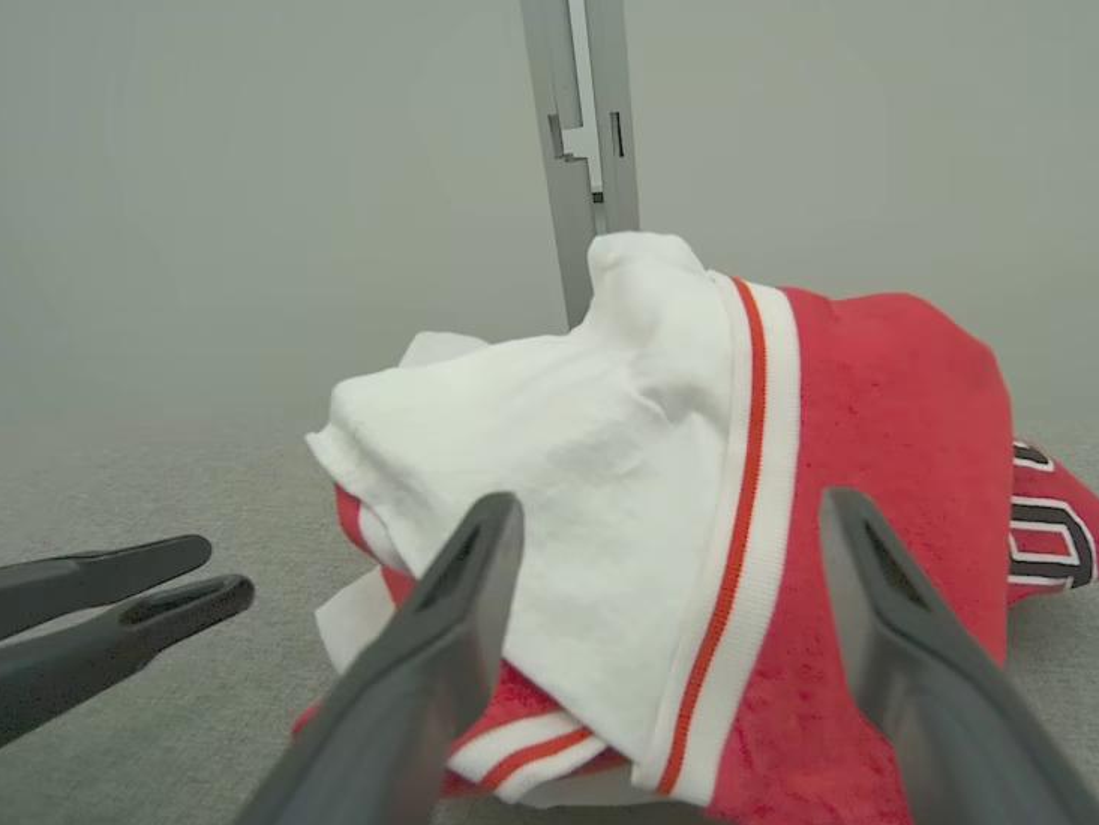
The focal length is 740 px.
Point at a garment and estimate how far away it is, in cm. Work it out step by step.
Position in the image: (718, 515)
Edges: (657, 800), (769, 287)
Apparent size = sqrt((769 - 657)^2 + (800 - 287)^2) = 525 px
Actual size ≈ 12.4 cm
Distance from the camera = focal length * actual size / apparent size = 740 * 12.4 / 525 = 17.5 cm
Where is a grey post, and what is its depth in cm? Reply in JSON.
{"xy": [576, 96], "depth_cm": 60.7}
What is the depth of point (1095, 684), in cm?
22.4
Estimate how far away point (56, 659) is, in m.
0.16
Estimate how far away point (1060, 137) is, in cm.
55.4
